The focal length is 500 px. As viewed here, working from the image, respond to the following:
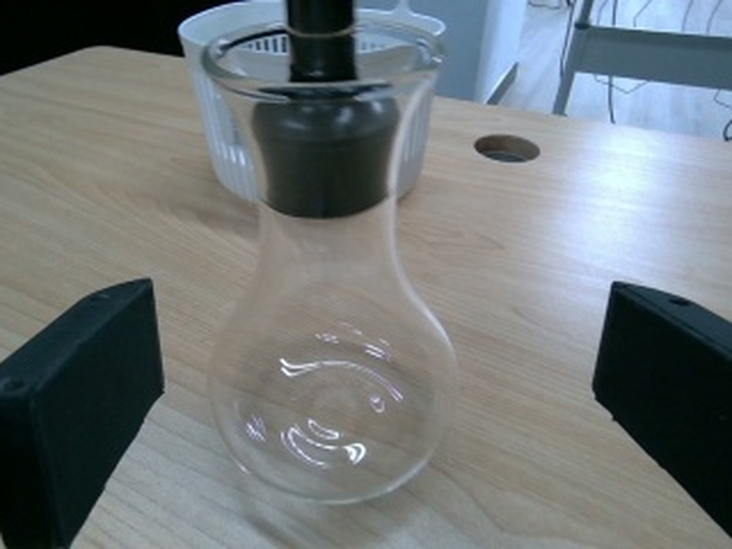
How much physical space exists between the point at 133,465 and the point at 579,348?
0.198 m

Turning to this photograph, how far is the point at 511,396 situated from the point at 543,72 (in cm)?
264.4

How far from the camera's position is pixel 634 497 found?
182 mm

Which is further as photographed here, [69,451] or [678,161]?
[678,161]

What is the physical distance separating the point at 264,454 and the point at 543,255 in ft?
0.625

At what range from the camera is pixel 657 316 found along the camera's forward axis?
0.084 metres

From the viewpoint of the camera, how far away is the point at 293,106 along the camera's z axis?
102 mm

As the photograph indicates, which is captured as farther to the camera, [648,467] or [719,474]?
[648,467]

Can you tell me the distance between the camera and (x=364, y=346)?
0.233 metres

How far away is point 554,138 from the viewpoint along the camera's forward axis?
1.354 ft

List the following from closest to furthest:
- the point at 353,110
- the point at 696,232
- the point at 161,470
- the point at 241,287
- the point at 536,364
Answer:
the point at 353,110 → the point at 161,470 → the point at 536,364 → the point at 241,287 → the point at 696,232

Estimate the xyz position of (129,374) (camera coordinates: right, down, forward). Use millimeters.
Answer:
(-40, 17, 81)

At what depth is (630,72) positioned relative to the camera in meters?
1.642

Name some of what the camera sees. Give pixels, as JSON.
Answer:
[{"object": "glass flask", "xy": [335, 298]}]

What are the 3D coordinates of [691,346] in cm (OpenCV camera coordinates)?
(4.9, 1.1, 7.7)

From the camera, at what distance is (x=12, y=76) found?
530 millimetres

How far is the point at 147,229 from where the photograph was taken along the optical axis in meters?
0.304

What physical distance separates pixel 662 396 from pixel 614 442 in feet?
0.440
